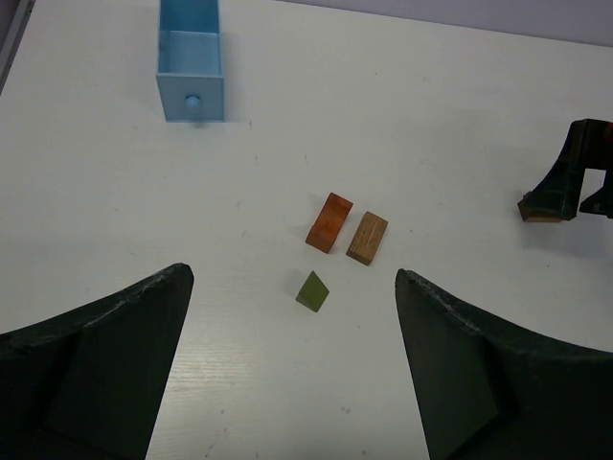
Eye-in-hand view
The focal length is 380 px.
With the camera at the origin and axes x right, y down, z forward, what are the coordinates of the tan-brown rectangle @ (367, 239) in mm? 70, 6, 436
